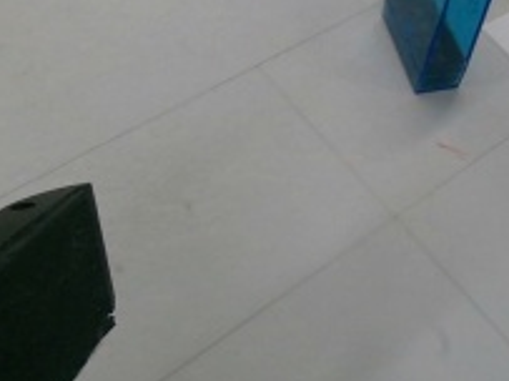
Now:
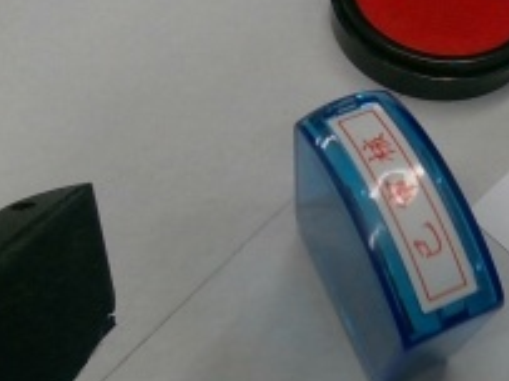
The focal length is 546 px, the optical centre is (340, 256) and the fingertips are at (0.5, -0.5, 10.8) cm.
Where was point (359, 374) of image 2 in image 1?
[407, 84]
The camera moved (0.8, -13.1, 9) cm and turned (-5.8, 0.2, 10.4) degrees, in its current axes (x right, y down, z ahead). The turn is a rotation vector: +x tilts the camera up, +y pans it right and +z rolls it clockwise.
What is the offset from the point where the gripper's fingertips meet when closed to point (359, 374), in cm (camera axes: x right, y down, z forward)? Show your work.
In image 1: (407, 84)
Lens distortion: small
With the camera's turn undone = (407, 84) rotated by (5.8, -0.2, -10.4) degrees = (369, 12)
Parallax in y = 12 - 374 = -362 px
Pixels from centre = 12 - 256 = -244 px
Depth = (focal length * move down - pixels from centre * move ahead) / parallax = (546 * (-13.1) - (-244) * 9) / (-362) = (-7152.6 - (-2196)) / (-362) = -4956.6 / (-362) = 13.7 cm
Right of the camera = (x - centre x) * depth / focal length = (359 - 340) * 13.7 / 546 = 0.5 cm
Down from the camera = (y - centre y) * depth / focal length = (374 - 256) * 13.7 / 546 = 3.0 cm
Offset = (right, down, depth) - fingertips = (0.5, 3.0, 13.7) - (0.5, -0.5, 10.8) = (0.0, 3.5, 2.9) cm
Would the fingertips close on that exact spot? no
